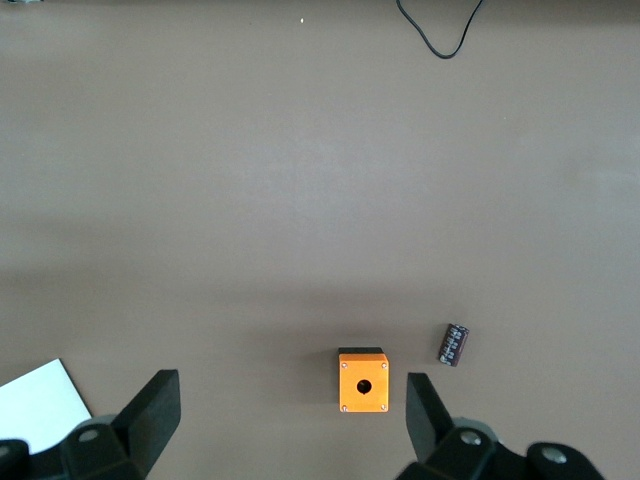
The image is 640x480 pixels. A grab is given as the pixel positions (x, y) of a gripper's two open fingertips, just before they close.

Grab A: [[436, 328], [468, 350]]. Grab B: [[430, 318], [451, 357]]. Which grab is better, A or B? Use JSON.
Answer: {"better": "A", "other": "finger_hits_object"}

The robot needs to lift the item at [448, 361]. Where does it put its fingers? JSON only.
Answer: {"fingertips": [[429, 344], [470, 343]]}

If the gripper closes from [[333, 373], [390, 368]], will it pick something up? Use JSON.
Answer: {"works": true}

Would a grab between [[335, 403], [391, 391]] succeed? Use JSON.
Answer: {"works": true}

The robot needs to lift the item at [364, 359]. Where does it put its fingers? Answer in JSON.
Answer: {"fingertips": [[333, 377], [391, 377]]}

